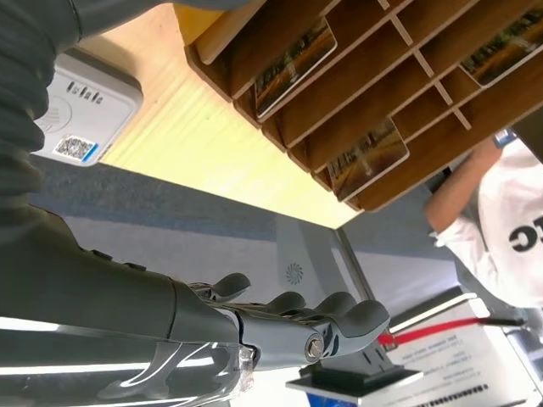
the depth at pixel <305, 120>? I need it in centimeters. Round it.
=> ~24 centimeters
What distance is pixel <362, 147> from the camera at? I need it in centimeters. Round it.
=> ~24 centimeters
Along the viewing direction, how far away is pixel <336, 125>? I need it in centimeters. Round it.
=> ~26 centimeters
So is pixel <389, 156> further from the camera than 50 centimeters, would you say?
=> no
